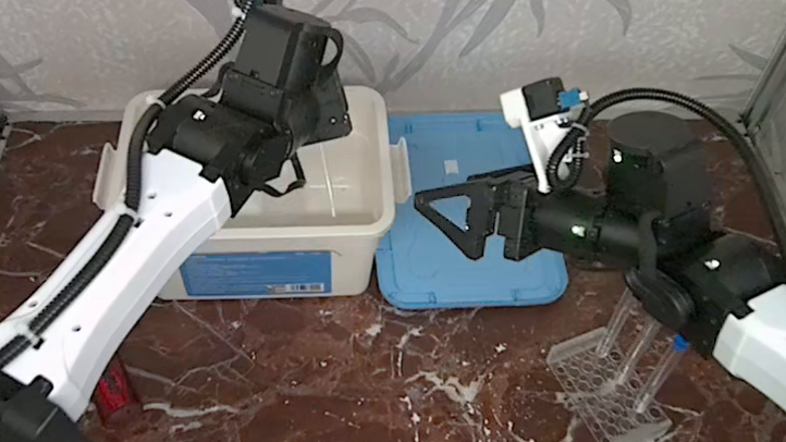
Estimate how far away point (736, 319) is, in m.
0.531
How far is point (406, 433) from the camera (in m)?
0.920
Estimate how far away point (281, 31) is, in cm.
58.8
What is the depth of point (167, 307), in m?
1.022
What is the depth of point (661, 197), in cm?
57.4
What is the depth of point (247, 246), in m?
0.927
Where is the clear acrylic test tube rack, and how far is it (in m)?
(617, 378), 0.938 m
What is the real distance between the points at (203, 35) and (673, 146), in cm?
76.5
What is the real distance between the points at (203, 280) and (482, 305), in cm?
35.3
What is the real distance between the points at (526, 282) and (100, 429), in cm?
55.3
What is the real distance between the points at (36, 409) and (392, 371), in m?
0.581
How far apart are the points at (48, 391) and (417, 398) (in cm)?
56.9
